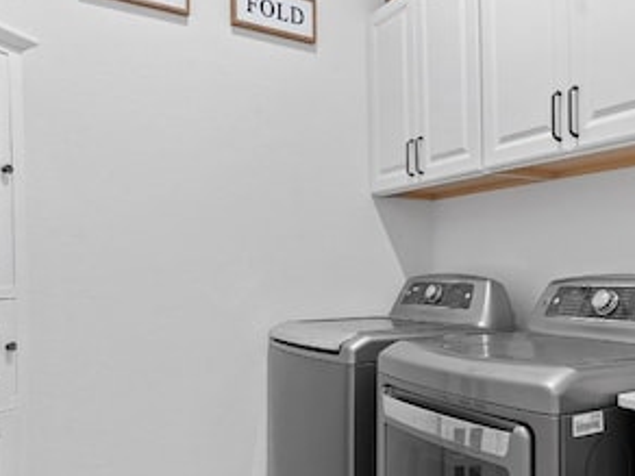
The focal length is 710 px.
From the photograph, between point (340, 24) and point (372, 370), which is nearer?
point (372, 370)

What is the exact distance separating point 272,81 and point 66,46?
0.68m

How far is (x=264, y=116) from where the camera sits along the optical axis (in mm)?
2704

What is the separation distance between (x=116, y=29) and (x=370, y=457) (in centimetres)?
158

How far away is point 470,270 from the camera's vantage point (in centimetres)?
277

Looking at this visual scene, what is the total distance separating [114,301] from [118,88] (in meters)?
0.68

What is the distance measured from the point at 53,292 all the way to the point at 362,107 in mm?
1311

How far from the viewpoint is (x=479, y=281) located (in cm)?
247

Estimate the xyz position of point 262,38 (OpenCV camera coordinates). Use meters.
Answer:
(-0.18, -0.72, 2.71)

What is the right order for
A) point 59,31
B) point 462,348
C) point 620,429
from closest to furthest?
1. point 620,429
2. point 462,348
3. point 59,31

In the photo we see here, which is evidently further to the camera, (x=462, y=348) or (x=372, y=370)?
(x=372, y=370)

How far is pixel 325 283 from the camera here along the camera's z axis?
277 centimetres

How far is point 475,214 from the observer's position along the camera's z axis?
276 centimetres

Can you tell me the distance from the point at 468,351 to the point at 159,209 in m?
1.28

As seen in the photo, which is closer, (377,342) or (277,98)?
(377,342)

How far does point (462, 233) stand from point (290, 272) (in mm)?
705

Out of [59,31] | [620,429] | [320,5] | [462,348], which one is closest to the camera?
[620,429]

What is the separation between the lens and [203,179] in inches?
102

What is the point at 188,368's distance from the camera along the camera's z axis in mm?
2531

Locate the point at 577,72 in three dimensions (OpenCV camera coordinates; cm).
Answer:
(70, -45, 187)

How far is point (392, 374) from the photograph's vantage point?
67.7 inches

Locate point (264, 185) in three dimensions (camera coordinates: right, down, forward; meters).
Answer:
(-0.18, -0.18, 2.68)

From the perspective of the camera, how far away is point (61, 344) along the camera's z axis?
235 cm
